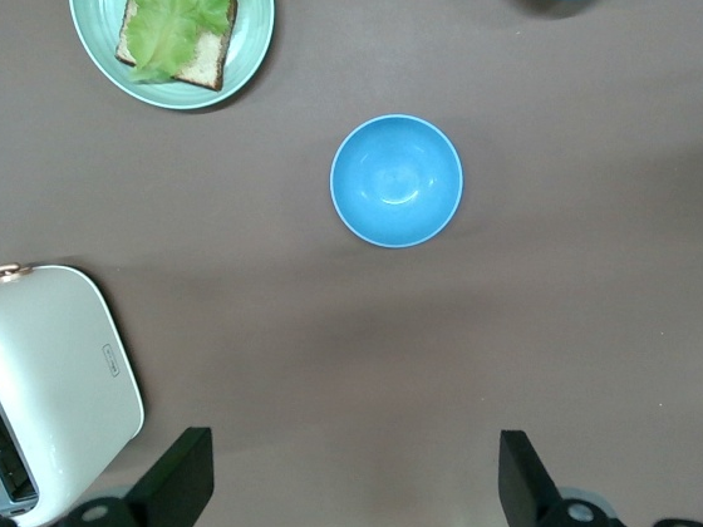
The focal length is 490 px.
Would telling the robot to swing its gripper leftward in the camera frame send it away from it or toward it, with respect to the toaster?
toward it
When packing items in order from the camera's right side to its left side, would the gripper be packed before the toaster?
yes
